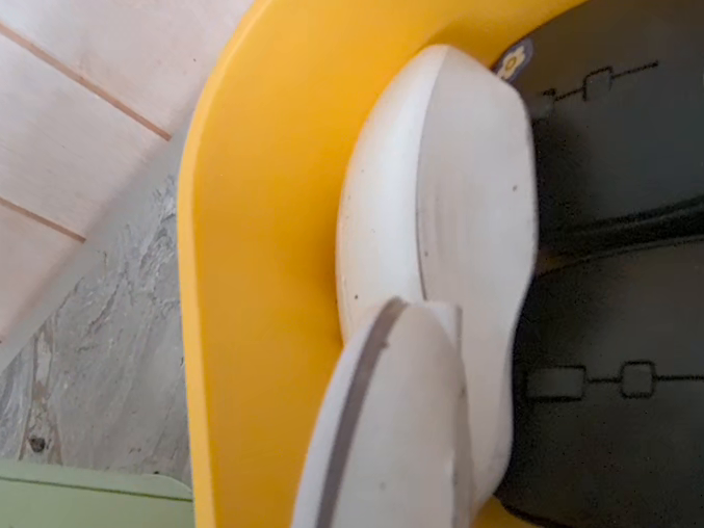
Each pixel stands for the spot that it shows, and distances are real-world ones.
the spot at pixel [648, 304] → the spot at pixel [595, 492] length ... 3 cm
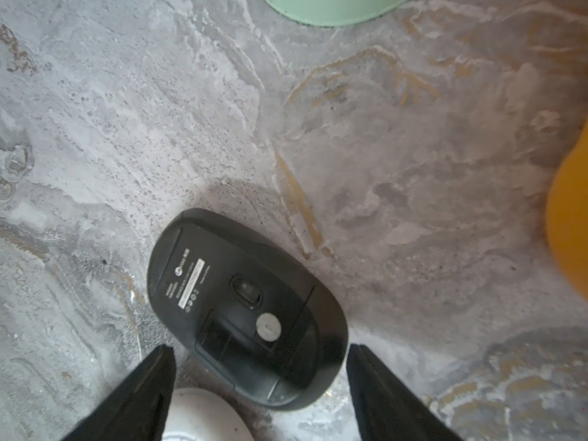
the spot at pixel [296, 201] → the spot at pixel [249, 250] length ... 4 cm
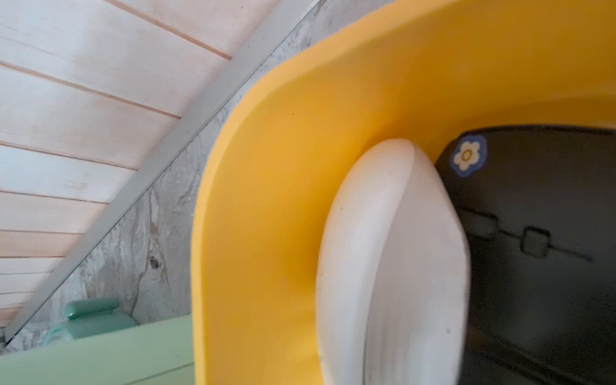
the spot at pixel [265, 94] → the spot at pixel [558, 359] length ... 10 cm
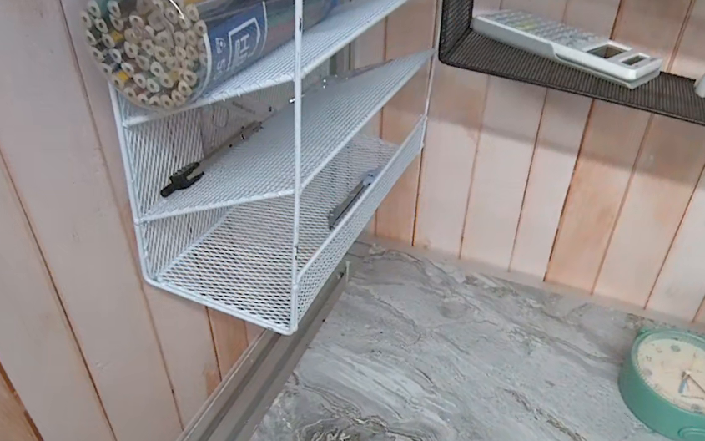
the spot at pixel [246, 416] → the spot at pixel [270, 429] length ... 3 cm
